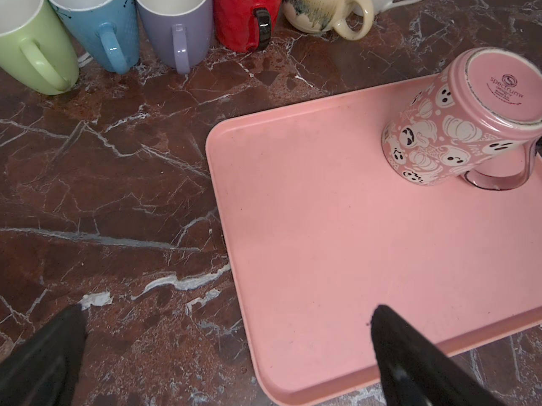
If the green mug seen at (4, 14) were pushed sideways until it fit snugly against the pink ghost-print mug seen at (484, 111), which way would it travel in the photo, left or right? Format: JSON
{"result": "right"}
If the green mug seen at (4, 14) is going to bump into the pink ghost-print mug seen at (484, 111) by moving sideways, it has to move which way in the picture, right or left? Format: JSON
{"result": "right"}
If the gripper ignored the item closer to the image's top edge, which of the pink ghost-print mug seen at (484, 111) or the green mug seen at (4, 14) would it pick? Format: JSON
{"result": "the pink ghost-print mug"}
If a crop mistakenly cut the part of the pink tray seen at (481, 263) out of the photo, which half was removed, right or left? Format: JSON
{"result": "right"}
